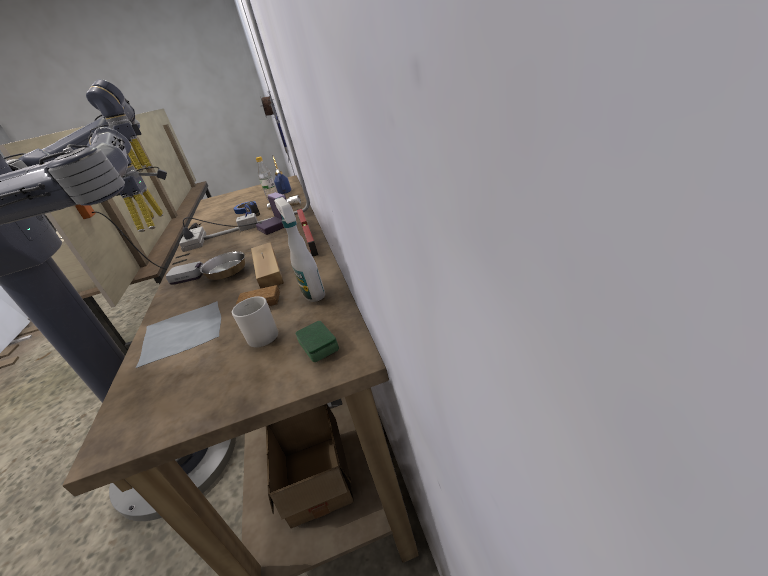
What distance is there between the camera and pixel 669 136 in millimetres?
75

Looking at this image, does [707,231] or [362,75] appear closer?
[707,231]

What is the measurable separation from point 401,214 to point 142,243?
2512mm

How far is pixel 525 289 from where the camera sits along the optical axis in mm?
145

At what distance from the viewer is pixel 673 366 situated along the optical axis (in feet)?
0.297

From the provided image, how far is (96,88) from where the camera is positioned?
3.859ft

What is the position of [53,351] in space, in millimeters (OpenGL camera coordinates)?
(-2508, -482, -2781)

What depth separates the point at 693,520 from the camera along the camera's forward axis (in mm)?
100

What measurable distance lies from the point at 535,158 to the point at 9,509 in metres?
2.554

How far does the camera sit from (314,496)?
1.083 metres

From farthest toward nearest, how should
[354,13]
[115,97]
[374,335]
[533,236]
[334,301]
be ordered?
[115,97]
[334,301]
[374,335]
[354,13]
[533,236]

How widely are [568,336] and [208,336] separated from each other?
96.9cm

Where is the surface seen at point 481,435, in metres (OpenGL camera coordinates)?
(0.070, -0.106, -0.263)

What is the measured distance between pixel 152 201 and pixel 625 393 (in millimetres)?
1381

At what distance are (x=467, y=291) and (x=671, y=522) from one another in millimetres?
123

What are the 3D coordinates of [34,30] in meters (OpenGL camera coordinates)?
(-3.909, 2.880, -4.098)

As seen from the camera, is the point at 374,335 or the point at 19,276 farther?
the point at 19,276

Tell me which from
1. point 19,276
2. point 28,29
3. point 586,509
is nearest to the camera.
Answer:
point 586,509

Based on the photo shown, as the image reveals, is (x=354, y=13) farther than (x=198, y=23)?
No

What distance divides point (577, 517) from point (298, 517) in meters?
1.196

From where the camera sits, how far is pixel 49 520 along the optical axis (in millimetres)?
1576

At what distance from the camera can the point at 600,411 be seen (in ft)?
0.406

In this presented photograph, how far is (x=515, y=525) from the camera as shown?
25.3 cm
